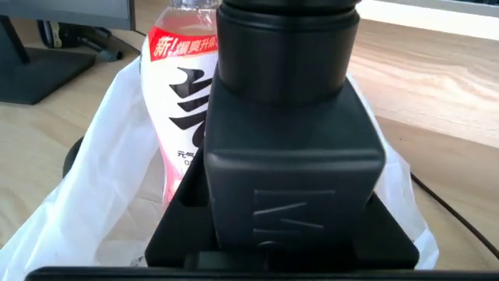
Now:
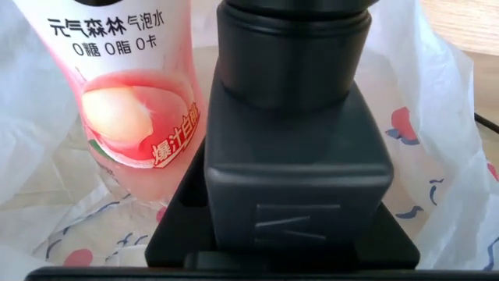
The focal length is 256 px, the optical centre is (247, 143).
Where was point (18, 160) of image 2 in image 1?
[112, 208]
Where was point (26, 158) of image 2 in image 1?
[115, 207]
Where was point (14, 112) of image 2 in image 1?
[115, 177]
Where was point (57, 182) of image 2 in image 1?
[132, 224]
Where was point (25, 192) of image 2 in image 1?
[113, 230]
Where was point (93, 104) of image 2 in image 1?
hidden
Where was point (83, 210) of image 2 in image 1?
hidden
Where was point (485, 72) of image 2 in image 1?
[440, 152]
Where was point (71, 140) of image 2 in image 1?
[140, 194]
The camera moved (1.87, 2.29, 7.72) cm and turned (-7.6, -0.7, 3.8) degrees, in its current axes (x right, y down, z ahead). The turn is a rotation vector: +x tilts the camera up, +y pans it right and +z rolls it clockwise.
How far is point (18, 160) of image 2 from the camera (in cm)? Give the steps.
In image 1: (112, 208)
Lens distortion: small
Corrected for the turn = (112, 208) rotated by (7.6, 0.7, -3.8) degrees = (123, 181)
Disparity in x = 123 - 18 = 105 px
Pixels from centre = 123 - 247 = -124 px
Depth = (focal length · move right - pixels from centre · move ahead) / disparity = (256 · 1.87 - (-124) · 7.72) / 105 = (478.72 - (-957.28)) / 105 = 1436 / 105 = 13.7 cm
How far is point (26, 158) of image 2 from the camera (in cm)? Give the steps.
In image 1: (115, 207)
Lens distortion: small
Corrected for the turn = (115, 207) rotated by (7.6, 0.7, -3.8) degrees = (126, 180)
Disparity in x = 126 - 26 = 100 px
Pixels from centre = 126 - 247 = -121 px
Depth = (focal length · move right - pixels from centre · move ahead) / disparity = (256 · 1.87 - (-121) · 7.72) / 100 = (478.72 - (-934.12)) / 100 = 1412.84 / 100 = 14.1 cm
